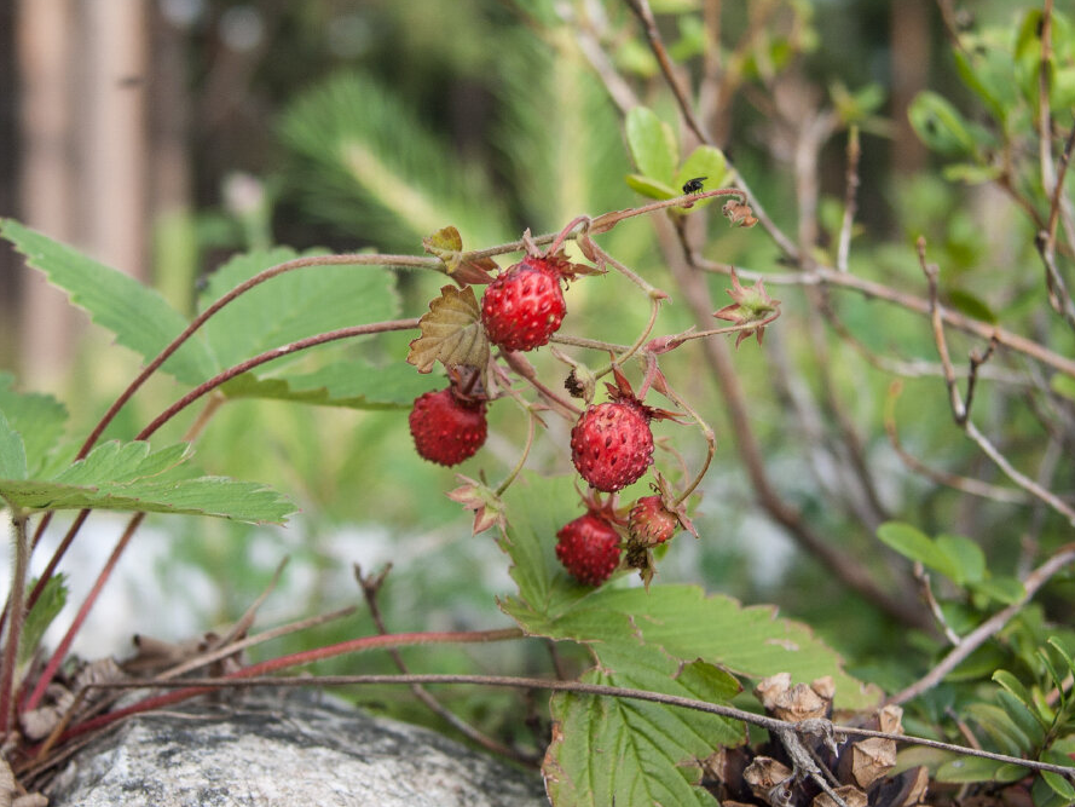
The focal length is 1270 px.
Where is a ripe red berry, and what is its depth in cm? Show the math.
Pixel: (524, 304)
Edge pixels: (500, 345), (552, 261)
Apparent size = √((552 - 500)² + (345 - 261)²) = 99 px
Physical size ≈ 1.2 cm
Distance = focal length × physical size / apparent size = 1270 × 1.2 / 99 = 15.4 cm
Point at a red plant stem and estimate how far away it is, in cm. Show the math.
Pixel: (294, 663)
Edge pixels: (67, 732), (515, 628)
Apparent size = √((515 - 67)² + (732 - 628)²) = 460 px
Physical size ≈ 7.1 cm
Distance = focal length × physical size / apparent size = 1270 × 7.1 / 460 = 19.6 cm
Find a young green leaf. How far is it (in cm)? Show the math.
Pixel: (651, 609)
Edge pixels: (503, 543), (876, 698)
Apparent size = √((876 - 503)² + (698 - 543)²) = 404 px
Physical size ≈ 6.1 cm
Distance = focal length × physical size / apparent size = 1270 × 6.1 / 404 = 19.2 cm
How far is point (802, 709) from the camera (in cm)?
17.5
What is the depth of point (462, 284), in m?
0.163
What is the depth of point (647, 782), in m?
0.179
